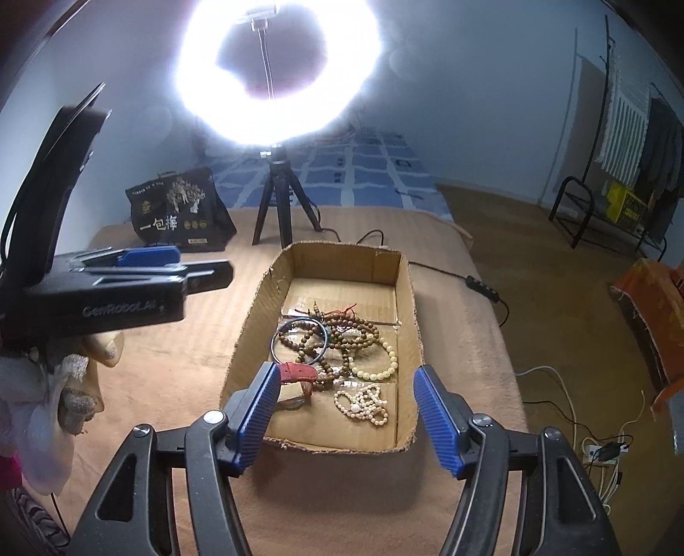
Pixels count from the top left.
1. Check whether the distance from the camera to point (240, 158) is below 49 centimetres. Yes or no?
no
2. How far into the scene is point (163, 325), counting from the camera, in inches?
Roughly 13 inches.
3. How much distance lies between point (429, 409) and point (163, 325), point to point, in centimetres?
approx 39 centimetres
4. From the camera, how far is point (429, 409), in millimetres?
Maybe 93 millimetres.
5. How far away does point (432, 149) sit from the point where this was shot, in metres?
I'd estimate 1.40 metres.
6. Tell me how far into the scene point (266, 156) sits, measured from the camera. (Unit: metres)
Maybe 0.34 metres.
